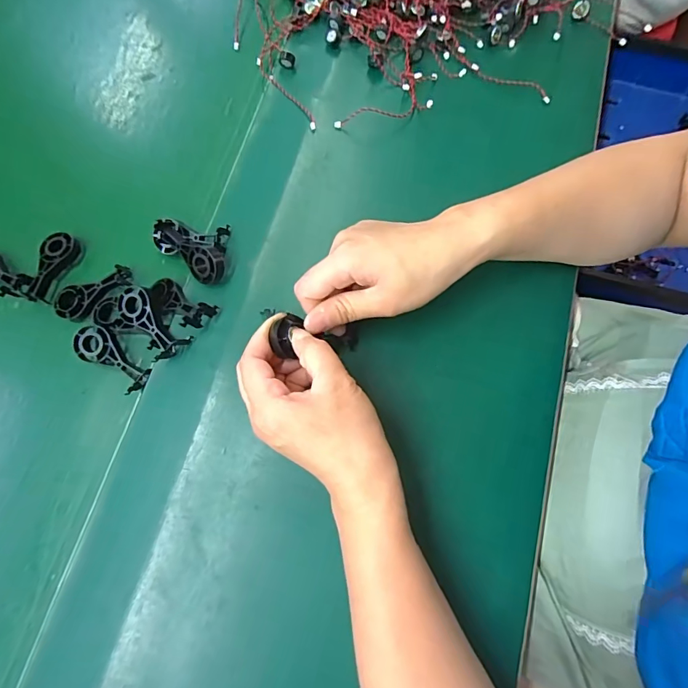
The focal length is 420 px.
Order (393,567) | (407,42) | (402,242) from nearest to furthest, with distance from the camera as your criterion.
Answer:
(393,567) → (402,242) → (407,42)

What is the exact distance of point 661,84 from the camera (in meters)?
0.76

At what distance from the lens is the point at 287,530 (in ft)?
0.93

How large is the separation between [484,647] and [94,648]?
0.24 metres

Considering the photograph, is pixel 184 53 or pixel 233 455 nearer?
pixel 233 455

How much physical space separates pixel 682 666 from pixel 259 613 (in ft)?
0.76

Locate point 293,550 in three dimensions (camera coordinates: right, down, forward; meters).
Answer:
(-0.034, 0.139, 0.285)

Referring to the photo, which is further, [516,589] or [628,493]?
[628,493]

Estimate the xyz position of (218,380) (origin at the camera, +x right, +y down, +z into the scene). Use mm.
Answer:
(-93, 27, 313)

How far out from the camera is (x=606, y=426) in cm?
34.3

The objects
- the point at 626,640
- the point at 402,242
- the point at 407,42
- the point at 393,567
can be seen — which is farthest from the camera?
the point at 407,42

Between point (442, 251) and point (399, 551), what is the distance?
173 mm

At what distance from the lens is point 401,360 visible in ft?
1.06

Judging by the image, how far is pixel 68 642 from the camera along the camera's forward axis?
27.1cm

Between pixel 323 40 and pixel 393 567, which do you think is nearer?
pixel 393 567

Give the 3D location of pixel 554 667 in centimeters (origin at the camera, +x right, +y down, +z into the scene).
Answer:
(17.6, 27.1, 35.3)

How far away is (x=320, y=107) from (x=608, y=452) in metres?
0.38

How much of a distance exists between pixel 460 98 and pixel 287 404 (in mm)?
330

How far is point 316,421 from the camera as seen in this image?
23.0 cm

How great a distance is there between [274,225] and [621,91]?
0.79 m

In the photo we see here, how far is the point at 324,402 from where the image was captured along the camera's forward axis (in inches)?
9.28

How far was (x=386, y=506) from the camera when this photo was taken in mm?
228

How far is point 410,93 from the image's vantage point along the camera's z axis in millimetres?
383
